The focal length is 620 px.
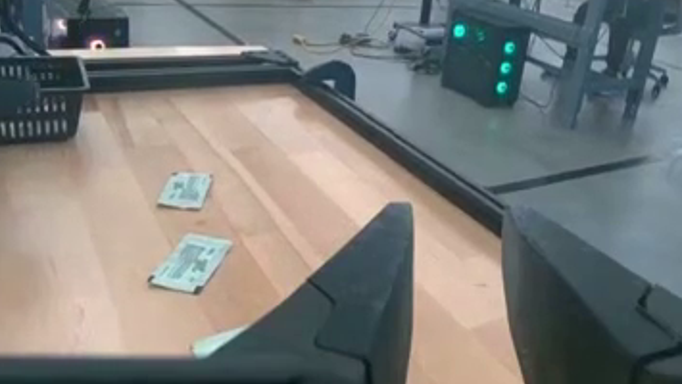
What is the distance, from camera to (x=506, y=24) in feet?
10.938

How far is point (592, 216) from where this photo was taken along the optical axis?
241.5cm

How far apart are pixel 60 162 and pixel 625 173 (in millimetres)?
2747

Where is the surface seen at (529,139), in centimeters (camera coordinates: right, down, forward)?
(96.1, -27.0, 308.7)

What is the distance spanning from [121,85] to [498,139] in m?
2.536

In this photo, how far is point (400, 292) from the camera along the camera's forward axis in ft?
0.269

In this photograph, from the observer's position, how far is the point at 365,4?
458.6 cm

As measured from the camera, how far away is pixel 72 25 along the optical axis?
2609mm

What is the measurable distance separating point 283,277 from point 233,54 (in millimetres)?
508

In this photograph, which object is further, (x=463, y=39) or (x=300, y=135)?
(x=463, y=39)

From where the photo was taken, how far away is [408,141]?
0.638 m

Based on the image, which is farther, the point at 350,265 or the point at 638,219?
the point at 638,219

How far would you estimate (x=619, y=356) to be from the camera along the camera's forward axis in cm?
6.2

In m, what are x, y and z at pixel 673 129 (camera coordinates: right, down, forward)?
(1.915, -0.356, 3.409)

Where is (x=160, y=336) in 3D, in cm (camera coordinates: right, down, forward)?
(-10.2, 8.2, 37.2)

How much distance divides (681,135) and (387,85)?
5.592 feet

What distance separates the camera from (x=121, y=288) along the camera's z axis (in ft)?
1.341

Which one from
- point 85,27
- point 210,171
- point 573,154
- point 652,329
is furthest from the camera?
point 573,154

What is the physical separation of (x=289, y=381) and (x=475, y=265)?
0.446 m

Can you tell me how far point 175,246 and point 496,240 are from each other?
0.247m

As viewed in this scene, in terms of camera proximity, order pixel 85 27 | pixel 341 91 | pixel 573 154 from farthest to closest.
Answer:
pixel 573 154, pixel 85 27, pixel 341 91

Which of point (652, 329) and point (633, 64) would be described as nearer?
point (652, 329)

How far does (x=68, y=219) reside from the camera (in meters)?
0.474
